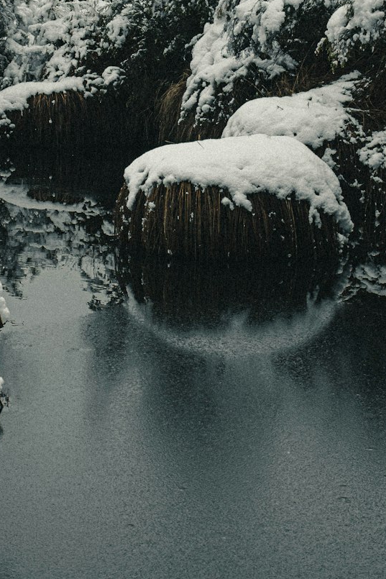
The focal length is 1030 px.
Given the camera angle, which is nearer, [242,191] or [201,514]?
[201,514]

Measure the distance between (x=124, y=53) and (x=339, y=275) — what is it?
7.68 metres

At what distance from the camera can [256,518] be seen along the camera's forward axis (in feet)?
15.0

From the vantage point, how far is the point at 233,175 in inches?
338

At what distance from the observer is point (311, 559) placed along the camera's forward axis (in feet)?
13.9

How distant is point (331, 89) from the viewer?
10180 millimetres

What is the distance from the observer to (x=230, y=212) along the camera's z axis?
28.1 feet

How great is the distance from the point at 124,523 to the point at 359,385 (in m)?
2.22

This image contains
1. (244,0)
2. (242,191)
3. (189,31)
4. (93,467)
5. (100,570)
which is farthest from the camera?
(189,31)

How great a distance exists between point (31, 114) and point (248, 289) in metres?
7.57

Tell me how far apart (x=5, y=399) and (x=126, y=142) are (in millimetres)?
9537

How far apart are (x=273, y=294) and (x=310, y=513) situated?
11.5 feet

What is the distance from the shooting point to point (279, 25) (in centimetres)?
1039

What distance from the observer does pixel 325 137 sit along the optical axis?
9560 millimetres

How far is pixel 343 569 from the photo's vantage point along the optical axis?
4169 millimetres

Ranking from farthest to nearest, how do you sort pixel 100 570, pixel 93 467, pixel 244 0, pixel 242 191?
pixel 244 0, pixel 242 191, pixel 93 467, pixel 100 570

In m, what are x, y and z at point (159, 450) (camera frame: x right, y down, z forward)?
(-0.17, 0.82, 5.22)

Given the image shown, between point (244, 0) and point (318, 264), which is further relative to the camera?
point (244, 0)

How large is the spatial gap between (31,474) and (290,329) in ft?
9.30

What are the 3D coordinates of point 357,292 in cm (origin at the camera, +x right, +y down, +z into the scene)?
(127, 3, 811)

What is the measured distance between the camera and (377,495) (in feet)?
15.8

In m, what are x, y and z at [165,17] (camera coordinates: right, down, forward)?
(-0.38, -3.69, 14.24)

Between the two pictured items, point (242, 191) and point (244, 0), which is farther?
point (244, 0)
